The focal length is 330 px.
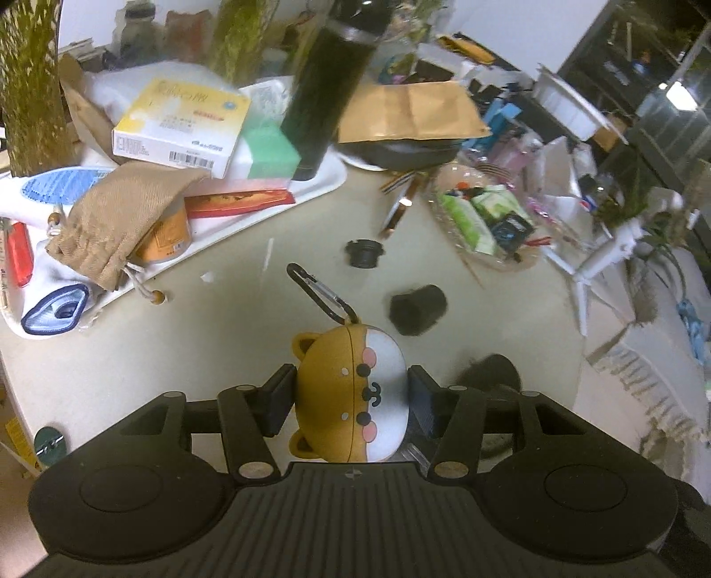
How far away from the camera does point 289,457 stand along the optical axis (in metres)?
0.221

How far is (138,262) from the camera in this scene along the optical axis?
8.92 inches

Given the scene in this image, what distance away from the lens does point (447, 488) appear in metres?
0.055

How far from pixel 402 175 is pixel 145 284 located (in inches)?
15.60

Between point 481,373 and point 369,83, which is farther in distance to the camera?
point 369,83

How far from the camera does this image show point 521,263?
1.547 feet

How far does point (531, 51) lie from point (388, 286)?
129.5 cm

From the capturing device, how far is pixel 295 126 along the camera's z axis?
33.3cm

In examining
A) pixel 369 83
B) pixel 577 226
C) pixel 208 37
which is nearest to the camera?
pixel 369 83

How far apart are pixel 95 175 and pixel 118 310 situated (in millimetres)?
133

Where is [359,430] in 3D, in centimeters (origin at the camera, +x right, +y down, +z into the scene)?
(0.3, 5.4, 12.5)

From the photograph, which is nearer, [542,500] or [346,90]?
[542,500]

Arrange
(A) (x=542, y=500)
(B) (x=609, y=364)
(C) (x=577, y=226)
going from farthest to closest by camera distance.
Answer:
(B) (x=609, y=364)
(C) (x=577, y=226)
(A) (x=542, y=500)

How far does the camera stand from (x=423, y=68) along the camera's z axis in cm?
51.8

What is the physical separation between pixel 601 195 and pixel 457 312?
104.9 centimetres

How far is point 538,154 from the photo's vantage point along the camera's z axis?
0.603 metres

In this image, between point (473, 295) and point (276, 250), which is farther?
point (473, 295)

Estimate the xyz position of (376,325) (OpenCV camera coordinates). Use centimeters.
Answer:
(2.4, 2.8, 32.2)

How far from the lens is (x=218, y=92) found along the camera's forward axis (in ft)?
0.879

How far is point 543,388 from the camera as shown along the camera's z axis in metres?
0.372

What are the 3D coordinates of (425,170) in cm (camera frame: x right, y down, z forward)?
(11.8, -20.0, 49.2)

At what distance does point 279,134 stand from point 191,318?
0.220m

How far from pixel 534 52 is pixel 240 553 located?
1516 mm
